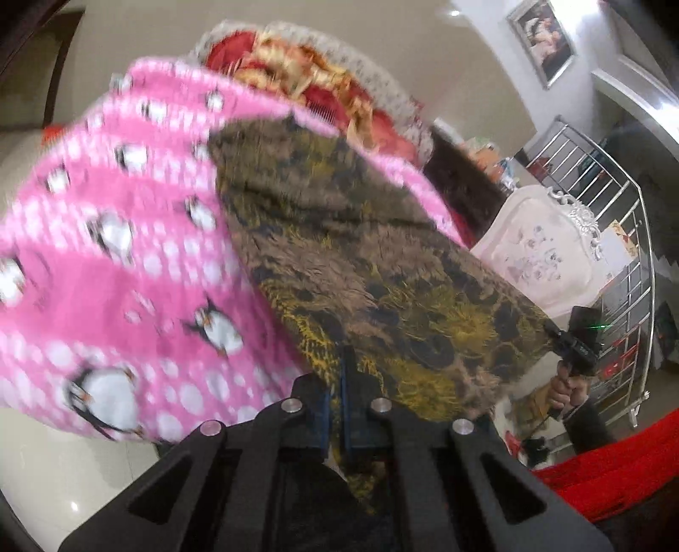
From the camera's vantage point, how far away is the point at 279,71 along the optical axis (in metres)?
0.617

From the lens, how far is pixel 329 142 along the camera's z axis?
19.24 inches

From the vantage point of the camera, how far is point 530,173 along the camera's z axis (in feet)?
5.749

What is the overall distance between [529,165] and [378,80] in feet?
6.558

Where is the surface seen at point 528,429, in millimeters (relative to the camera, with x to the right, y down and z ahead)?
(1542, 1153, 1407)

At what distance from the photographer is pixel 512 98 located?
1.349 m

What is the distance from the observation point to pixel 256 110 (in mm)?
389

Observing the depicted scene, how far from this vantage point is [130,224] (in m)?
0.185

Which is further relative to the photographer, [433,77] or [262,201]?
[433,77]

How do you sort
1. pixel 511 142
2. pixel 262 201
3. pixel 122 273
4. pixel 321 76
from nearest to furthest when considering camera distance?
pixel 122 273, pixel 262 201, pixel 321 76, pixel 511 142

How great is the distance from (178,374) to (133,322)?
0.051 meters

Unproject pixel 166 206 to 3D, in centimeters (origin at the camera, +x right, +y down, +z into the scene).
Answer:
(-18.2, -8.4, 22.8)

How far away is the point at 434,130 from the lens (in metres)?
1.428

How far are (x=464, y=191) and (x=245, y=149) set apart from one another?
4.517ft

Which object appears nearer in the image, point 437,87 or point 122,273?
point 122,273

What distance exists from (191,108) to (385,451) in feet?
1.655

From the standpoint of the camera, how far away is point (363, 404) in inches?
3.30

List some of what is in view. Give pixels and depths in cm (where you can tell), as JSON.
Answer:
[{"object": "pink penguin blanket", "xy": [127, 263], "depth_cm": 16.6}, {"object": "white cushioned chair", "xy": [539, 255], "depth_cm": 69.9}, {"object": "metal railing", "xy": [628, 263]}]
